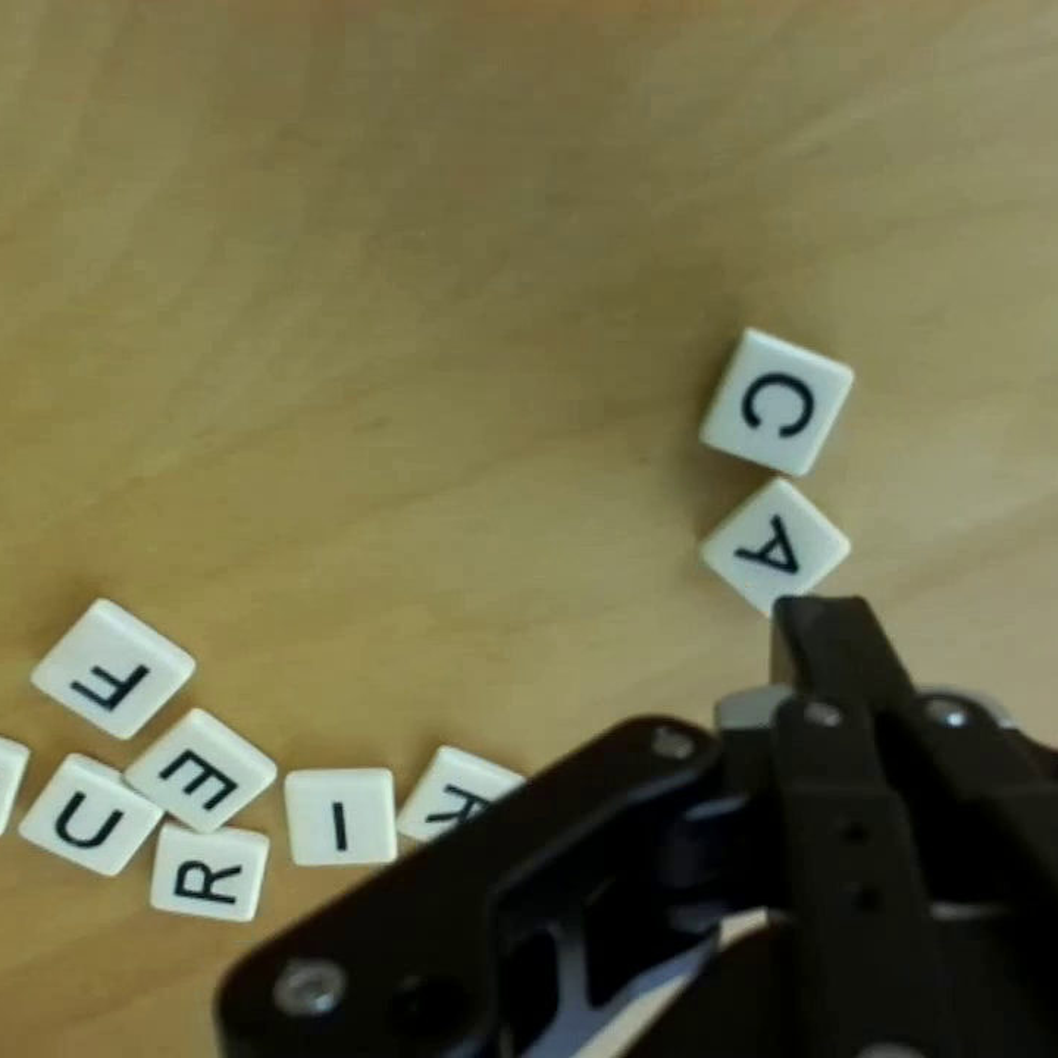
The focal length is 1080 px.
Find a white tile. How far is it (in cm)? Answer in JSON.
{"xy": [115, 670], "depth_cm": 17.4}
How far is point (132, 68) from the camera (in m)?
0.141
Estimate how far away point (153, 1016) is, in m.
0.213
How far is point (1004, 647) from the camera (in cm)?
19.4
